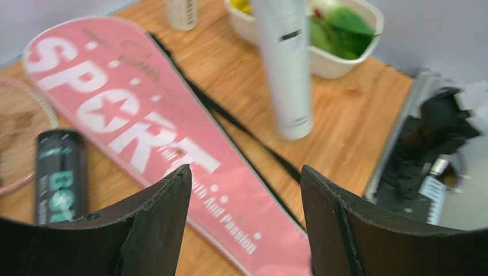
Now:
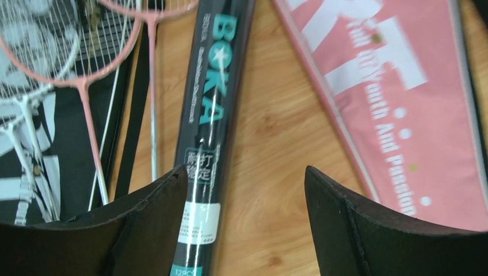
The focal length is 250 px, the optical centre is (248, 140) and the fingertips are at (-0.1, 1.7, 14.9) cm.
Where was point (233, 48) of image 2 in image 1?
[73, 191]
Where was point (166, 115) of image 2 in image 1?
out of view
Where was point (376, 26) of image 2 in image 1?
[176, 145]
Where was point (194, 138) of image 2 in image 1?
out of view
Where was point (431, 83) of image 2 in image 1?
[223, 164]
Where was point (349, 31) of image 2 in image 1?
[160, 153]
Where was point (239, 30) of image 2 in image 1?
[76, 177]
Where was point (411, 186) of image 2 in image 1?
[245, 230]
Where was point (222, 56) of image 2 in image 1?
[64, 200]
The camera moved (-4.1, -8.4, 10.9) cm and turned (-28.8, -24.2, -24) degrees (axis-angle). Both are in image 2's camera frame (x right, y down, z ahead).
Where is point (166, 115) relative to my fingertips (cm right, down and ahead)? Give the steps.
Match in image 1: out of view, so can't triangulate
Depth by eye ≈ 33.1 cm
Right of the camera = (x − centre x) × depth / focal length = (166 − 248) × 33.1 / 250 = -10.9 cm
Down from the camera = (y − centre y) × depth / focal length = (115 − 140) × 33.1 / 250 = -3.3 cm
Offset = (right, down, depth) − fingertips = (-10.9, -3.3, 33.1) − (-0.1, 1.7, 14.9) = (-10.8, -5.0, 18.2) cm
Between the fingers? no
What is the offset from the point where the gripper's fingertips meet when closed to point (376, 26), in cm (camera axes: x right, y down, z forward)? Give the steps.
Match in image 1: (176, 145)
Lens distortion: small
Corrected for the turn = (176, 145) rotated by (28.8, 24.2, 24) degrees = (315, 2)
Shift in x = 315 − 376 = -61 px
Pixels from centre = 315 − 248 = 67 px
Depth = (focal length × move right − pixels from centre × move ahead) / shift = (250 × (-4.1) − 67 × 10.9) / (-61) = (-1025 − 730.3) / (-61) = -1755.3 / (-61) = 28.8 cm
Right of the camera ≈ 15.0 cm
Down from the camera ≈ -13.3 cm
Offset = (right, down, depth) − fingertips = (15.0, -13.3, 28.8) − (-0.1, 1.7, 14.9) = (15.1, -15.0, 13.9) cm
Between the fingers? no
